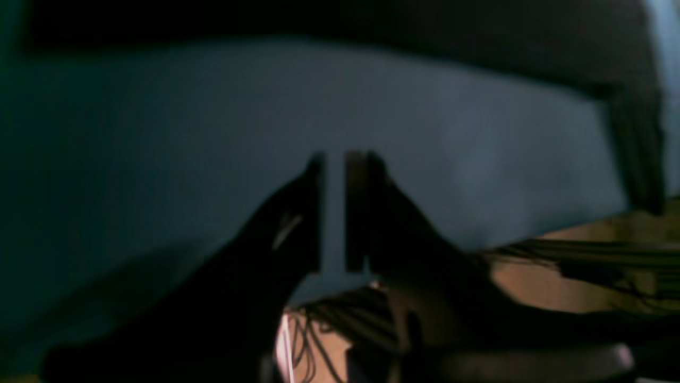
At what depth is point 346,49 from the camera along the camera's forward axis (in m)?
0.17

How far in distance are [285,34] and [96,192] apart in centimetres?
11.2

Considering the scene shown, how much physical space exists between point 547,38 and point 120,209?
1.125 feet

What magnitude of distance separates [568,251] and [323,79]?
1.03 metres

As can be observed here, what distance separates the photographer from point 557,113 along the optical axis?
0.27m

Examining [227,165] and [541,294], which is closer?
[227,165]

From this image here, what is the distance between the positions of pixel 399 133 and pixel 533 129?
14.5 centimetres

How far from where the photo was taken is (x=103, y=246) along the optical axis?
0.11 metres

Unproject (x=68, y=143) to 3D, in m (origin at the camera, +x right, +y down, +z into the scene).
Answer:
(-0.107, -0.020, 0.110)

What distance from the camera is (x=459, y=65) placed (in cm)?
20.6

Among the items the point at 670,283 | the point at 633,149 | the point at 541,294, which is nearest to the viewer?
the point at 633,149

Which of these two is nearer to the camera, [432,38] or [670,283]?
[432,38]

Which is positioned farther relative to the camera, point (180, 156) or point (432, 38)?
point (432, 38)

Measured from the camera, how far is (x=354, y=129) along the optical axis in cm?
16.6

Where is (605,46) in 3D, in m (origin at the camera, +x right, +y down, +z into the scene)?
(0.288, -0.165, 0.314)

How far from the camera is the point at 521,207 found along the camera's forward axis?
0.774 feet

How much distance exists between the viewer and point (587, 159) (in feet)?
0.95

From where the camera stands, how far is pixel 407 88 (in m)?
0.18

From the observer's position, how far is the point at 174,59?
0.13 meters

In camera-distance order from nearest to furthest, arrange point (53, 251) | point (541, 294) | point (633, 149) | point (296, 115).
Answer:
1. point (53, 251)
2. point (296, 115)
3. point (633, 149)
4. point (541, 294)

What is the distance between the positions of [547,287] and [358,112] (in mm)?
1830

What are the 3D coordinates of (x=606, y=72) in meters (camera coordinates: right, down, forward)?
(0.287, -0.135, 0.313)

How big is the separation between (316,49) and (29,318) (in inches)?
6.62
